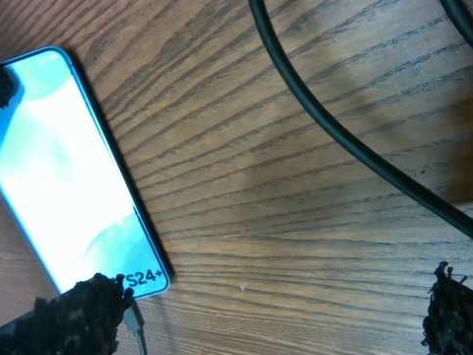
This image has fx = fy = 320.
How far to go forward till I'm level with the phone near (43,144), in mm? About 108 millimeters along the axis.
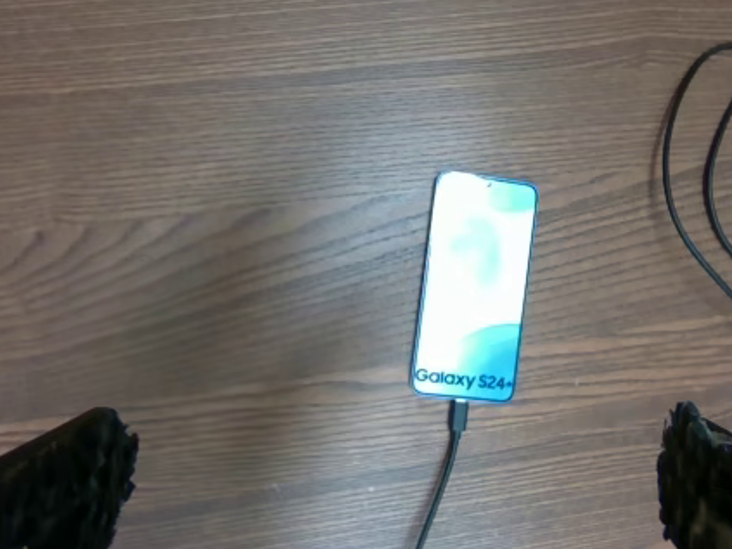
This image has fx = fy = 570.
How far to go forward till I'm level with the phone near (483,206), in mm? About 301 millimeters along the axis.
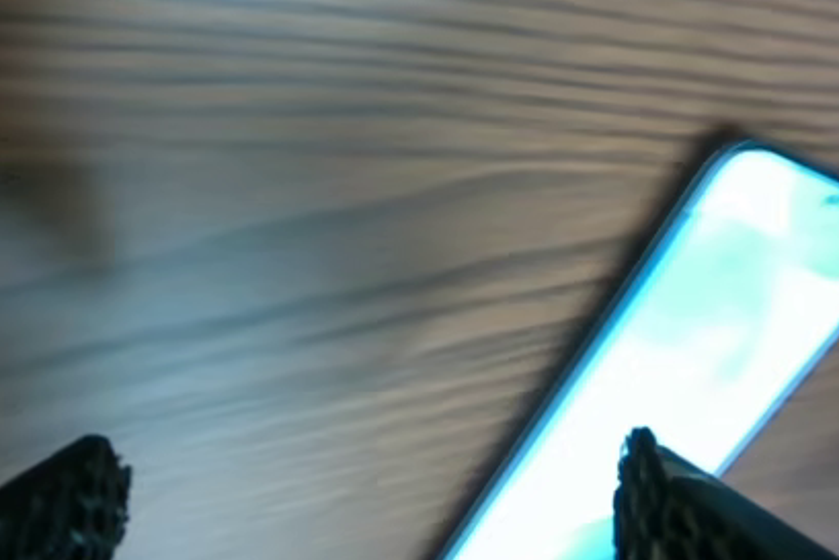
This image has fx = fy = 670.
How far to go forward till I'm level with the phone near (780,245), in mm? About 61 millimeters along the axis.
